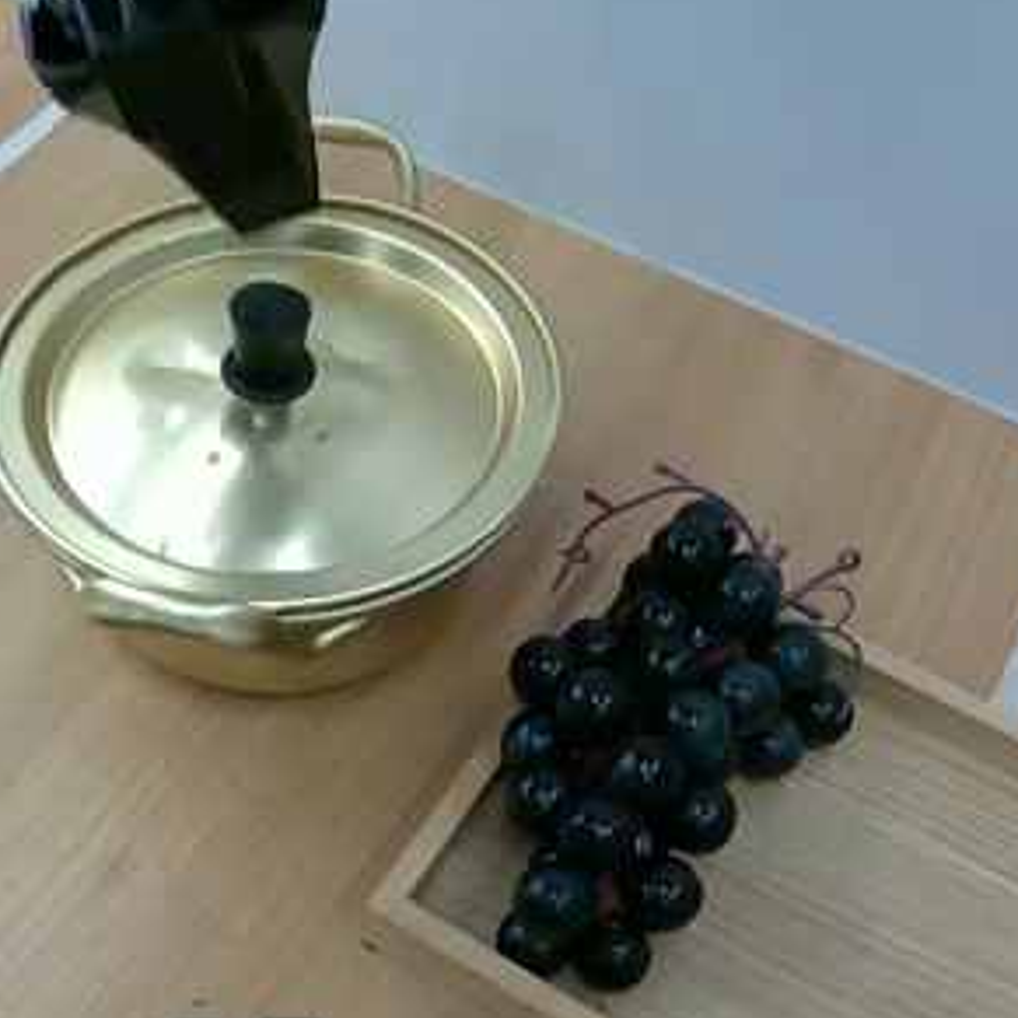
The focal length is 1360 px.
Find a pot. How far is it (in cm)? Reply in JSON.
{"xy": [267, 439], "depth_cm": 38.3}
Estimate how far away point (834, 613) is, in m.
0.454
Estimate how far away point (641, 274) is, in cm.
54.0
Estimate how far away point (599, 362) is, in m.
0.513
